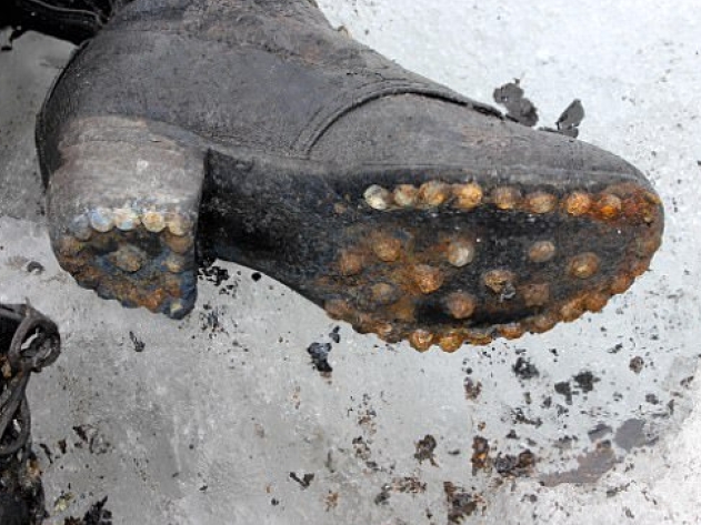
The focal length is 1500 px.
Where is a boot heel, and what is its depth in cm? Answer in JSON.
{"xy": [128, 212], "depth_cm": 60.3}
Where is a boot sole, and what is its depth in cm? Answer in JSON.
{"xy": [346, 233], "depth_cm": 61.5}
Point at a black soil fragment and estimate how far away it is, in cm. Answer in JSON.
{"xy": [459, 510], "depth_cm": 77.9}
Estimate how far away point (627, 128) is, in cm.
80.6
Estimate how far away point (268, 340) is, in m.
0.793
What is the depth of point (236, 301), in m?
0.798
